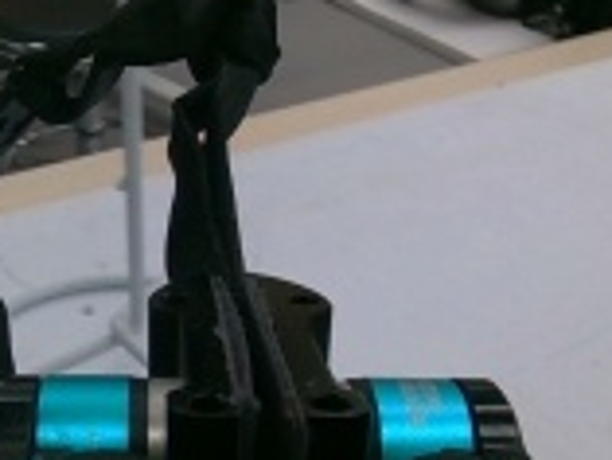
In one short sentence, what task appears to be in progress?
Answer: The gripper appears to be holding up a piece of dark, flexible material above a pale surface.
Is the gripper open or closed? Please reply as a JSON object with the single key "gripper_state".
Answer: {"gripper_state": "closed"}
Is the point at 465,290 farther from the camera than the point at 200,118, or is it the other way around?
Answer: The point at 465,290
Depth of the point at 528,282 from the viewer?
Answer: 39.5cm
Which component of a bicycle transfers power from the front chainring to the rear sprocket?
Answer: The chain
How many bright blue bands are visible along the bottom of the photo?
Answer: Two bands
